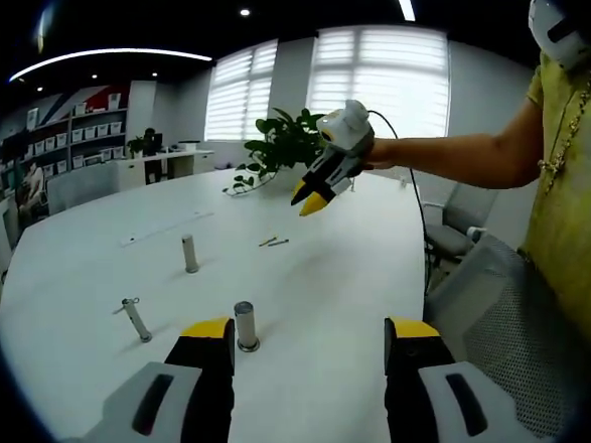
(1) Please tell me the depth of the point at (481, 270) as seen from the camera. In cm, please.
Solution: Close to 21.6cm.
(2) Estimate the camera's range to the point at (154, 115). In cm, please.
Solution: Roughly 384.0cm.
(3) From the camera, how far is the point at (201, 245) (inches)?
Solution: Approximately 16.5in.
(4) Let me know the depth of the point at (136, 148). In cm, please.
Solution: Roughly 234.1cm from the viewpoint.
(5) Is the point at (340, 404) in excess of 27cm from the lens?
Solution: no
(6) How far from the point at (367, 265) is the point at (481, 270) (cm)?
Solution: Close to 22.5cm.
